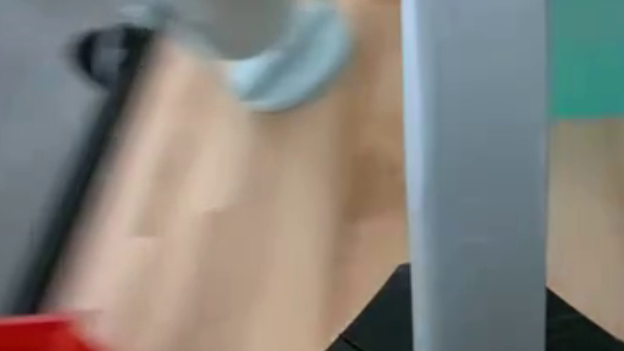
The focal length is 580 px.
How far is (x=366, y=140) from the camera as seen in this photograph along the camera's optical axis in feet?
1.627

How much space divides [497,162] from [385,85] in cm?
48.7

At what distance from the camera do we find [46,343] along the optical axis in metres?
0.427

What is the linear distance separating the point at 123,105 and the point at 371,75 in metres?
0.290

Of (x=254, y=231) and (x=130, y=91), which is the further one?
(x=130, y=91)

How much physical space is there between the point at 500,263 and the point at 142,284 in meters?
0.469

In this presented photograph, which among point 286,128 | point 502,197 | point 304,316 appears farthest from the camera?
point 286,128

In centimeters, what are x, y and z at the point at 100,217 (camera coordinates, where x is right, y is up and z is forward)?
(-19.7, -4.0, 58.3)

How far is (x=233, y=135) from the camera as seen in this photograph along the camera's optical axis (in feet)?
1.911

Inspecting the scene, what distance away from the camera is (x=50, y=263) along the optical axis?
1.815 ft

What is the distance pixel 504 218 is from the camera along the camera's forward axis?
58mm

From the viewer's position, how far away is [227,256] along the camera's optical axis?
1.556 ft

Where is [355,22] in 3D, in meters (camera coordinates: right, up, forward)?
(0.048, 0.163, 0.618)

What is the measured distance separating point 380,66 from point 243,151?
6.02 inches

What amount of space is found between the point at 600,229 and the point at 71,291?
43.2 centimetres

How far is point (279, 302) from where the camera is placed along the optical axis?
1.380 ft

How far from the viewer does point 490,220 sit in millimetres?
58

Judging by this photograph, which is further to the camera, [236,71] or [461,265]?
[236,71]

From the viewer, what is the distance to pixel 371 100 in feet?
1.739

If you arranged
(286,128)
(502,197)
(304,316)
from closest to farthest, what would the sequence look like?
1. (502,197)
2. (304,316)
3. (286,128)

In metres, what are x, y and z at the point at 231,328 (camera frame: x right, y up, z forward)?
(-0.056, -0.110, 0.424)

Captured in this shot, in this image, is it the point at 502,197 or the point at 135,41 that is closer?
the point at 502,197
